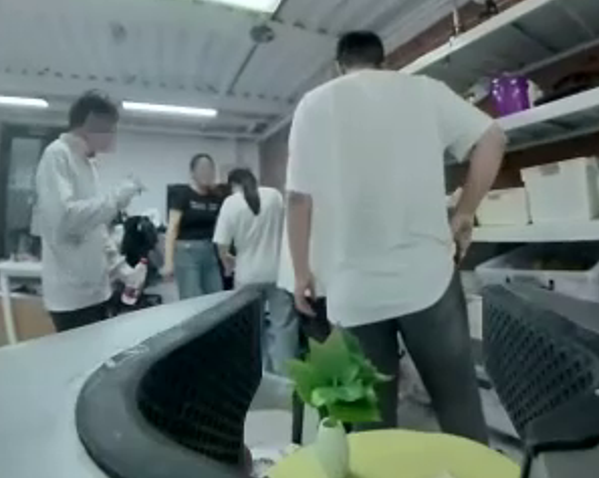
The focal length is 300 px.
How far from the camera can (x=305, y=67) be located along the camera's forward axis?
10.930 ft

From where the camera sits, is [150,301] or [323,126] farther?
[150,301]

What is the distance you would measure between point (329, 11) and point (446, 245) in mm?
2456

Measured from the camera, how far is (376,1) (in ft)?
6.510

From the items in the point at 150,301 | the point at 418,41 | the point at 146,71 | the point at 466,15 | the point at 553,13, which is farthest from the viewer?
the point at 150,301

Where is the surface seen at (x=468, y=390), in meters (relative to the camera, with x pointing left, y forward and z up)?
(-0.478, 0.845, -0.491)

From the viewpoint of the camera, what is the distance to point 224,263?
1.985m

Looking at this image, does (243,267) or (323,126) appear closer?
(323,126)

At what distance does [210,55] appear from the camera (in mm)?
3019

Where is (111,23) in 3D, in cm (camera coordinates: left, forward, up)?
(189.9, 227.1, 184.1)

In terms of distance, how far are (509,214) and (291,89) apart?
382.0 centimetres

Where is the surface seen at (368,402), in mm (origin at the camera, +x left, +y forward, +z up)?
(-88, 436, -240)

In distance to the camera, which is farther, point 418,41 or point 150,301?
point 150,301

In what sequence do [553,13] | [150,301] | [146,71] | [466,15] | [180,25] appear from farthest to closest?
[150,301], [146,71], [180,25], [466,15], [553,13]

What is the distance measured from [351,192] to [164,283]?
465.1 centimetres

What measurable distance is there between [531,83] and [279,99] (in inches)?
162.85

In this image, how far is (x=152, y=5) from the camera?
2.054 m

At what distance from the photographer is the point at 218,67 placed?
333.0 cm

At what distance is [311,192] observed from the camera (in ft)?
2.933

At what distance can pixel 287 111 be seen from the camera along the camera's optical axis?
4601 millimetres

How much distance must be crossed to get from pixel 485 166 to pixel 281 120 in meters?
4.406

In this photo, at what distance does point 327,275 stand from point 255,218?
108.7cm

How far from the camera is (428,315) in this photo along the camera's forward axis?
828 millimetres
